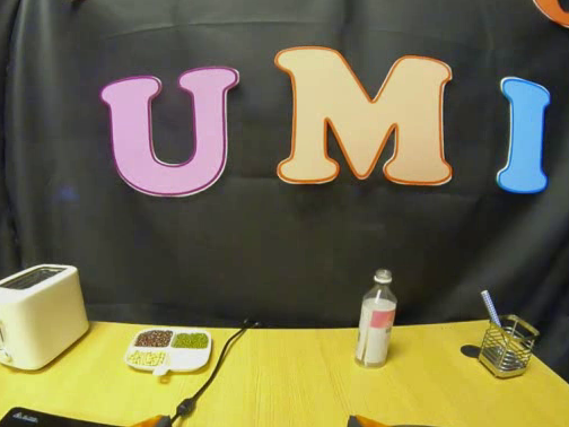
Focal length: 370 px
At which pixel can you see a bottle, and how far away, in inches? (375,317), 21.8 in
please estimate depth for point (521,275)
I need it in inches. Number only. 27.4
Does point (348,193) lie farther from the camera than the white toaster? yes
